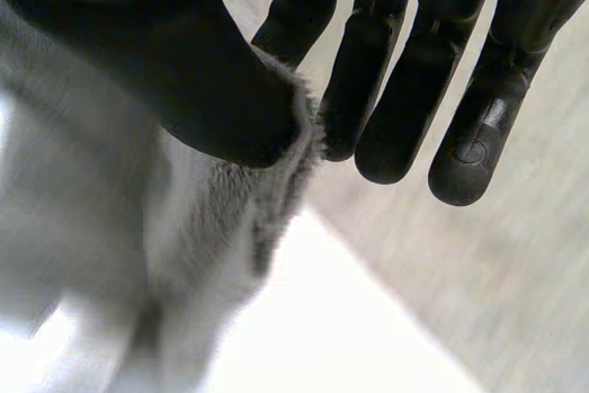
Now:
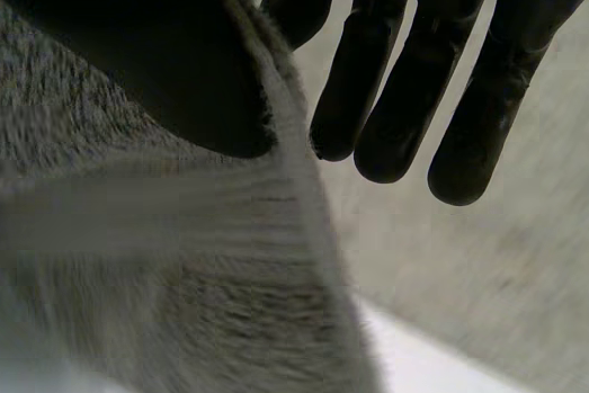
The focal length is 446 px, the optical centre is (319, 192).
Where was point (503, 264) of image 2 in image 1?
[481, 260]
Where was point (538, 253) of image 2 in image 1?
[513, 262]
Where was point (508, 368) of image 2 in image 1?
[452, 345]
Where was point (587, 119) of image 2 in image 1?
out of view
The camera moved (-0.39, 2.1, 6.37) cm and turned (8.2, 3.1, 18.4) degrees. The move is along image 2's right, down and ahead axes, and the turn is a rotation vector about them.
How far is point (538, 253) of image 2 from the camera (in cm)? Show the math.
In image 1: (513, 262)
Lens distortion: small
With the camera's turn undone = (513, 262) rotated by (-8.2, -3.1, -18.4) degrees = (511, 264)
Disparity in x = 511 - 538 = -27 px
Pixels from centre = 511 - 319 = 192 px
Depth = (focal length * move right - pixels from centre * move ahead) / disparity = (446 * (-0.39) - 192 * 6.37) / (-27) = (-173.94 - 1223.04) / (-27) = -1396.98 / (-27) = 51.7 cm
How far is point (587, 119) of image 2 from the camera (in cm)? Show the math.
In image 1: out of view, so can't triangulate
Depth by eye: about 49.7 cm
